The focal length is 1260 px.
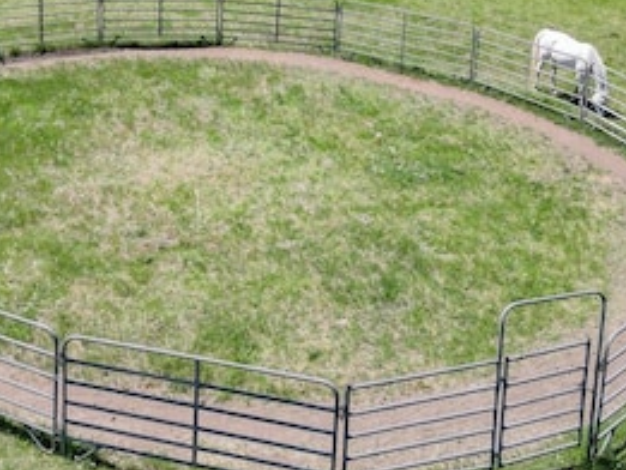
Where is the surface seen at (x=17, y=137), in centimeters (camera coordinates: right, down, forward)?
(-523, -172, 2195)

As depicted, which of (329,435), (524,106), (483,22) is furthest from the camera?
(483,22)

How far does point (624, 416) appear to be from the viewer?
49.5 ft

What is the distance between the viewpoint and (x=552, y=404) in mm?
15566

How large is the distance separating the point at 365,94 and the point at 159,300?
934 centimetres

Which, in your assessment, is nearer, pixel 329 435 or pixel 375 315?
pixel 329 435

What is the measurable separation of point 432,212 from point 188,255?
166 inches

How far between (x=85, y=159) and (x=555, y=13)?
617 inches

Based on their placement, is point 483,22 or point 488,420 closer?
point 488,420

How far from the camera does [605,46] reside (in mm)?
29808

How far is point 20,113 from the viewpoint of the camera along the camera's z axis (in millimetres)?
22994

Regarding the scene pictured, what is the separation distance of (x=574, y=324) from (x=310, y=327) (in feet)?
11.9

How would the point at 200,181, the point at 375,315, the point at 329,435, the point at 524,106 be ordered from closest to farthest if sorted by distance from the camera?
the point at 329,435 < the point at 375,315 < the point at 200,181 < the point at 524,106

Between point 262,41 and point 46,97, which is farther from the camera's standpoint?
point 262,41

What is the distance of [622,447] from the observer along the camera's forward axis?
1477 centimetres

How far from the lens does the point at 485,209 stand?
2053 centimetres

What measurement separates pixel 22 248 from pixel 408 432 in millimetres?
6676

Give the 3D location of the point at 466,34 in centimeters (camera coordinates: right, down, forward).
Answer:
(357, -468, 2955)

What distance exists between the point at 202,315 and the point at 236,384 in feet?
5.61

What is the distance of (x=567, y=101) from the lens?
25.2m

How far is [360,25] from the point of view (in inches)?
1186

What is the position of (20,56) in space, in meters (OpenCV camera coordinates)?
(-6.20, -3.79, 26.22)

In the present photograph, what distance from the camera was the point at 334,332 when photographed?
16.8 metres
